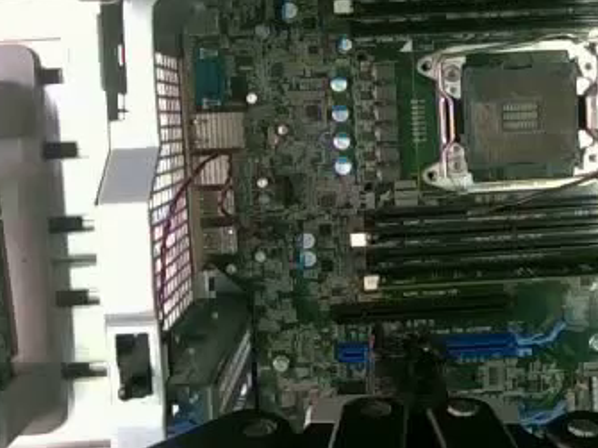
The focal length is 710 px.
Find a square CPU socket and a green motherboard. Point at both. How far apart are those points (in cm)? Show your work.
Square CPU socket: pixel (520, 97), depth ~ 36.0 cm
Green motherboard: pixel (507, 150), depth ~ 36.0 cm
Gap across the image ~ 2.8 cm
Depth gap = 36.0 - 36.0 = 0.0 cm
Total distance = sqrt(gap across the image**2 + depth gap**2) = sqrt(2.8**2 + 0.0**2) = 2.8 cm
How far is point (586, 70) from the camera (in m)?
0.357
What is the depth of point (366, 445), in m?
0.096
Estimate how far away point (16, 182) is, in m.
0.365
